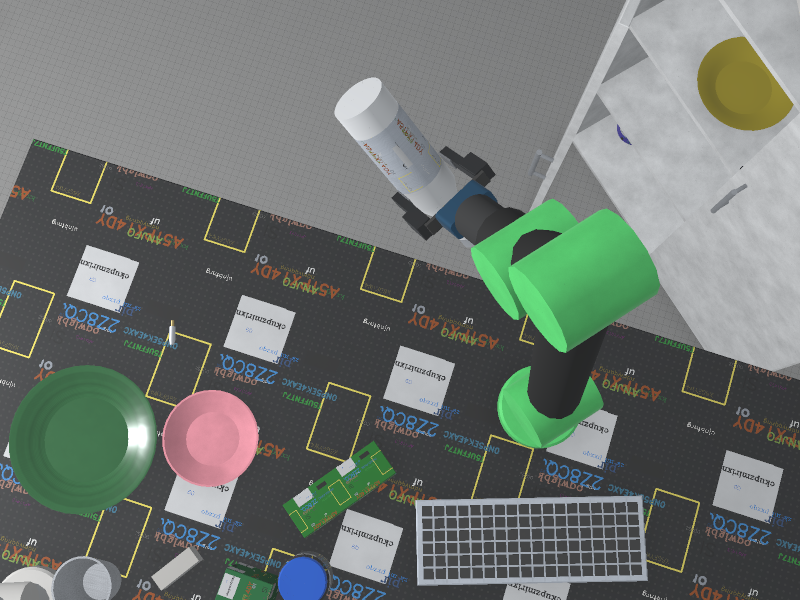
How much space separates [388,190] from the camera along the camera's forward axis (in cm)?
249.9

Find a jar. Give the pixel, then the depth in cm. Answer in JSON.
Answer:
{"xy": [305, 577], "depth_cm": 143.9}

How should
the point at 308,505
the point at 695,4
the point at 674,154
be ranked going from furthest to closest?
the point at 674,154
the point at 695,4
the point at 308,505

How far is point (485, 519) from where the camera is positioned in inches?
60.63

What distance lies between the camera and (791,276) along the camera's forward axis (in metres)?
1.814

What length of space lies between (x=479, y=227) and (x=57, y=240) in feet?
2.641

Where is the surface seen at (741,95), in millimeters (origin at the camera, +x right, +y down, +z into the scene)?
(646, -387, 1861)

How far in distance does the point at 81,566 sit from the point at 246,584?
280 millimetres

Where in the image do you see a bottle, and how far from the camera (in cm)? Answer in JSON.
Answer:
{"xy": [397, 146], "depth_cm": 131.3}

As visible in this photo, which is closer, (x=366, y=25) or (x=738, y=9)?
(x=738, y=9)

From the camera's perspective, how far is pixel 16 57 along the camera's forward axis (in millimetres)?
2567

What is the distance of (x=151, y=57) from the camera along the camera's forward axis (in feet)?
8.423

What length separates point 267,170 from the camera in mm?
2509

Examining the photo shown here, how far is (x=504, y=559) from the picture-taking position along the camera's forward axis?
1.528 meters

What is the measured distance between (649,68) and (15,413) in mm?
1513

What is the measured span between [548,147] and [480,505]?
123.7cm

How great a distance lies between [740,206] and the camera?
1848mm

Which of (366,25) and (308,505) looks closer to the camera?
(308,505)

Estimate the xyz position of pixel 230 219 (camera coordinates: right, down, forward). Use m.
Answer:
(-0.284, -0.135, 1.650)
